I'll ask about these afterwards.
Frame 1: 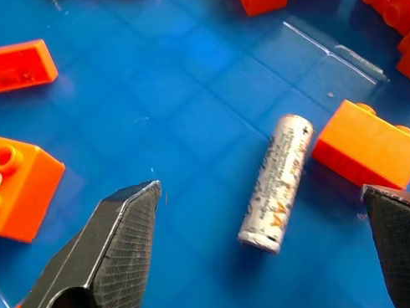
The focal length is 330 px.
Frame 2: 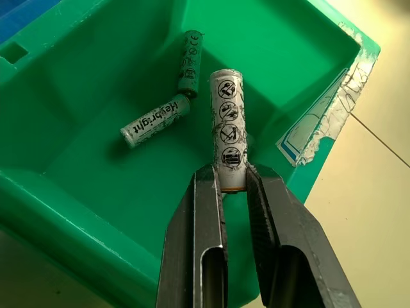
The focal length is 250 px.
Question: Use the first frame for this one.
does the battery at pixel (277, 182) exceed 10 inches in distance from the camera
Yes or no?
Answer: no

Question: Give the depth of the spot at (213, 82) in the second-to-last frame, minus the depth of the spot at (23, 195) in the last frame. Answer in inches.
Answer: 2.5 inches

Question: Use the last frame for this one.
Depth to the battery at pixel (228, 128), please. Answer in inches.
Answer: 4.1 inches

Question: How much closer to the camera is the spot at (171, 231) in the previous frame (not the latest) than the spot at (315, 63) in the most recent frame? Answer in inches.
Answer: 2.0 inches

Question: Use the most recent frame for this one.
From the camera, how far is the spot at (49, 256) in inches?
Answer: 3.8 inches

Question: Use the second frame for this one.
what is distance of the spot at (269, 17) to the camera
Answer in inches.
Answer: 6.6 inches

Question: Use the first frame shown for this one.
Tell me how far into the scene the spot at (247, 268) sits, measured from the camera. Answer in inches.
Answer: 4.4 inches

